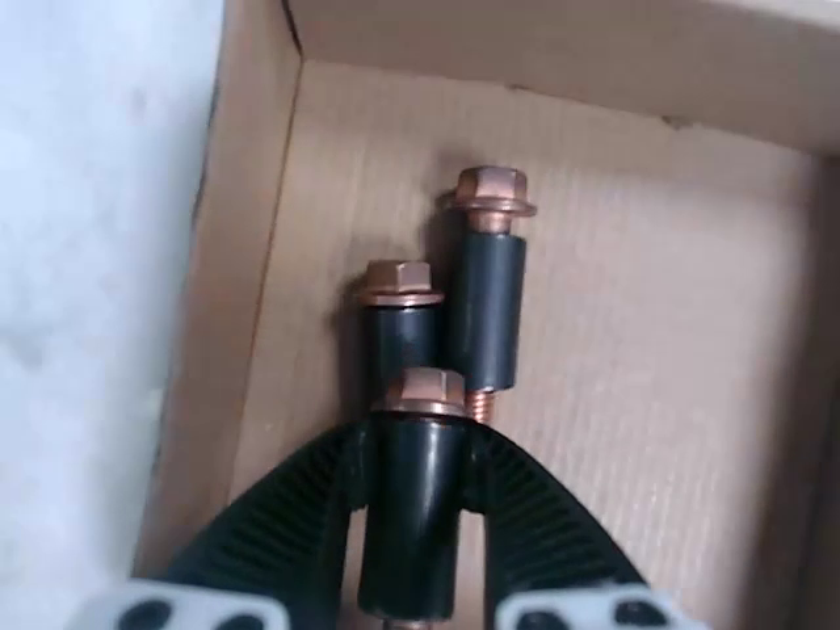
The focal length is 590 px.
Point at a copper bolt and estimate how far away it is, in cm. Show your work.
Position in the image: (491, 193)
Opposite edges: (454, 199), (526, 199)
Size in pixels = 526 − 454 = 72 px
Physical size ≈ 1.7 cm
Depth = focal length × physical size / size in pixels = 590 × 1.7 / 72 = 13.9 cm
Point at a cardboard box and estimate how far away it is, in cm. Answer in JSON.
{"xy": [680, 357], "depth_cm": 15.6}
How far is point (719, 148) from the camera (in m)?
0.154
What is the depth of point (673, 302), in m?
0.155
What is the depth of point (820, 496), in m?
0.156
